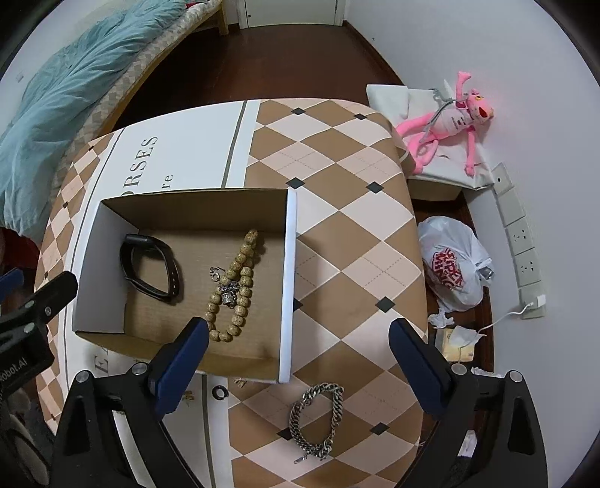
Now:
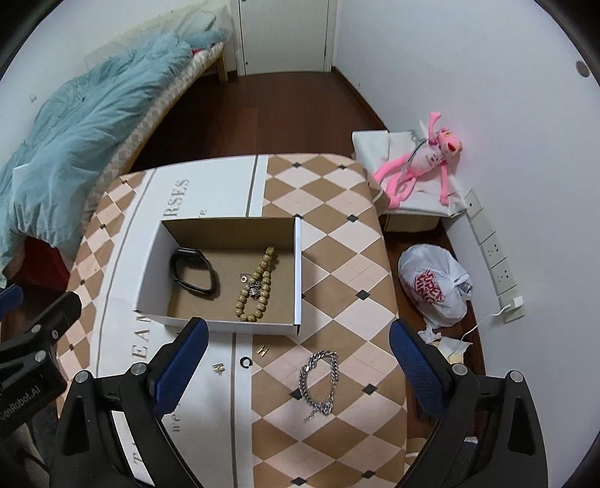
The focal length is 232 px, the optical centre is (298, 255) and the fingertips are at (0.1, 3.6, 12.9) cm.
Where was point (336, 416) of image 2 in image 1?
[335, 457]
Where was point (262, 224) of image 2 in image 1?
[242, 198]
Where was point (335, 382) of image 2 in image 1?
[336, 423]
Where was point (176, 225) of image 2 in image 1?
[124, 204]
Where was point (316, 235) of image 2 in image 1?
[322, 211]
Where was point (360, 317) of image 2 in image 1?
[380, 337]
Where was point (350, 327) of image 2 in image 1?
[363, 351]
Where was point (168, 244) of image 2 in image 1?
[116, 230]
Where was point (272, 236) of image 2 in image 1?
[257, 214]
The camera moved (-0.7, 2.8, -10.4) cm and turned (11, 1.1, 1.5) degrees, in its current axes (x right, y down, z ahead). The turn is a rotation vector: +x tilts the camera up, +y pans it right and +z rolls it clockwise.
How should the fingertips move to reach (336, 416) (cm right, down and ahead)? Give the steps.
Same point in image 1: (335, 457)
Lens distortion: too large to triangulate
Depth ≈ 21.7 cm
Right of the camera ≈ 4.5 cm
Down from the camera ≈ 18.4 cm
Offset = (right, down, depth) - fingertips = (4.5, 18.4, 21.7) - (0.1, 3.6, 12.9) = (4.4, 14.8, 8.8) cm
Between the fingers? no
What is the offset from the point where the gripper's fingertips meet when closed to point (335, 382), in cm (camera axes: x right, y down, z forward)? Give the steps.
Same point in image 1: (336, 423)
Lens distortion: too large to triangulate
Depth ≈ 23.6 cm
Right of the camera ≈ 4.3 cm
Down from the camera ≈ 14.6 cm
Offset = (right, down, depth) - fingertips = (4.3, 14.6, 23.6) - (0.1, 3.6, 12.9) = (4.2, 11.0, 10.7) cm
Between the fingers? no
